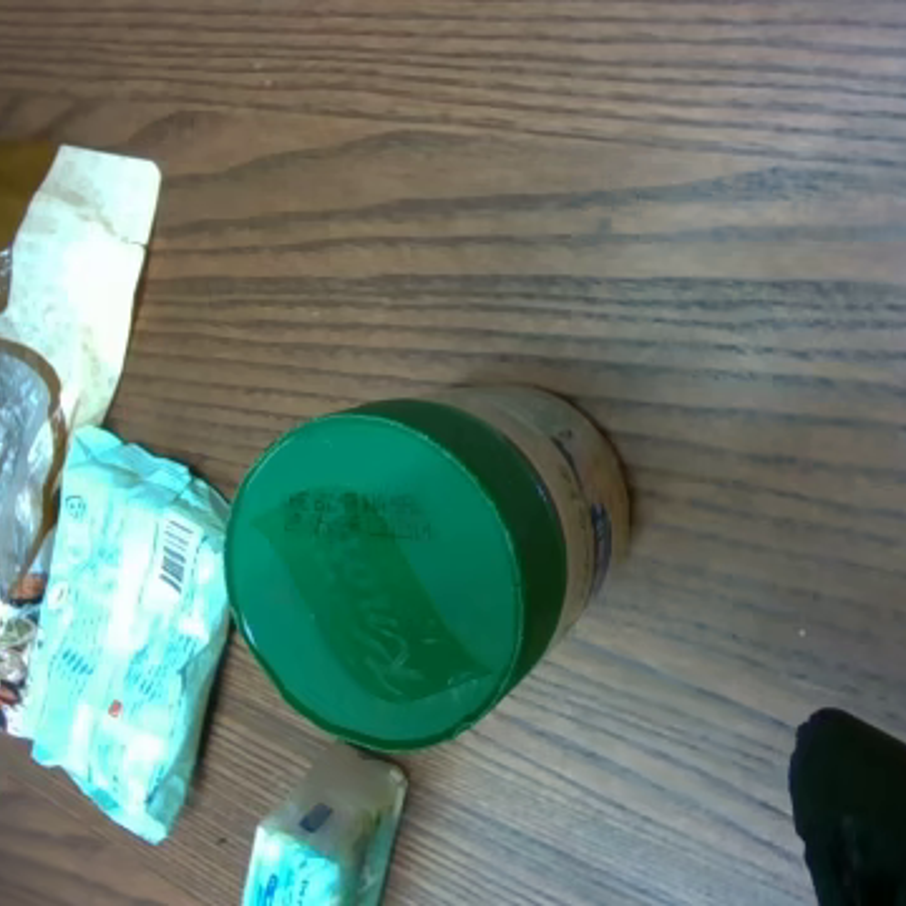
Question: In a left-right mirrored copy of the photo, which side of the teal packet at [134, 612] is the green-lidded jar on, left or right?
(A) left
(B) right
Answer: (A) left

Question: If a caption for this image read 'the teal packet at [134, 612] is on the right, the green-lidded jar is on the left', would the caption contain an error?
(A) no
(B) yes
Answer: (B) yes

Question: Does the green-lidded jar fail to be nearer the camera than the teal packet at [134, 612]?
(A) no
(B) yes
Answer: (A) no

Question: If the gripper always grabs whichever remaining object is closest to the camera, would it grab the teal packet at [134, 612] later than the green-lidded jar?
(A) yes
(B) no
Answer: (A) yes

